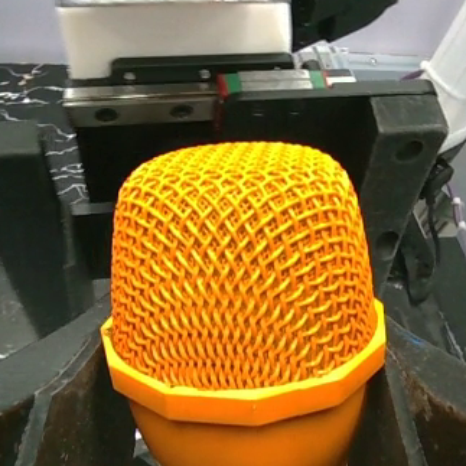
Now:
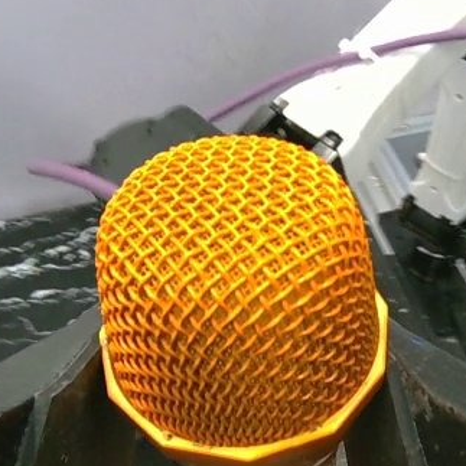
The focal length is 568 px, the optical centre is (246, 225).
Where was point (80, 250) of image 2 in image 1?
out of view
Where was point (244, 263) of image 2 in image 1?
moved
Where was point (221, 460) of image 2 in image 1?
moved
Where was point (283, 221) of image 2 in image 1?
moved
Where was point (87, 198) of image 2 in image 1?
[2, 58]
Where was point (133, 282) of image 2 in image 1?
moved
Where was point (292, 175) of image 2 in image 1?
moved
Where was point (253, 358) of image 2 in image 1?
moved
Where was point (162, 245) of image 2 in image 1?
moved
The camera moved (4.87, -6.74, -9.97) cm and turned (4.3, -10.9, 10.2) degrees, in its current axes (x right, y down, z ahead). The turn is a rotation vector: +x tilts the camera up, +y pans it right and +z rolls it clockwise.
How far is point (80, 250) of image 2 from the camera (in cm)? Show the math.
Match in image 1: out of view, so can't triangulate
Estimated depth ≈ 79.6 cm
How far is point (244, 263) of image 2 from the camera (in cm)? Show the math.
Match in image 1: it moved, so can't triangulate
Estimated depth ≈ 7.6 cm
